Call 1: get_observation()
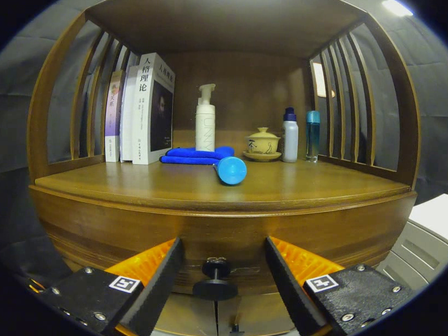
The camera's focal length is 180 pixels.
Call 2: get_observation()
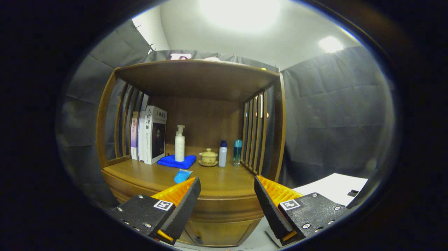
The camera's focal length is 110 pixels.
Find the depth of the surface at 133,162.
approximately 344 mm
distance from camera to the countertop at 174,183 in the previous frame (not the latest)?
approximately 202 mm
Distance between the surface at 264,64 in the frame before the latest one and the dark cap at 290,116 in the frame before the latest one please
approximately 239 mm
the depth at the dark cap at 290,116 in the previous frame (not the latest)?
approximately 380 mm
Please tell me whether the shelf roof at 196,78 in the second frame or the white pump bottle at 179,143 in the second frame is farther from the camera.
the white pump bottle
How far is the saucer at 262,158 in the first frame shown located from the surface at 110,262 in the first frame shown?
approximately 354 mm
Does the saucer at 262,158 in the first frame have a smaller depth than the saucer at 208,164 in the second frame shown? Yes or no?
yes
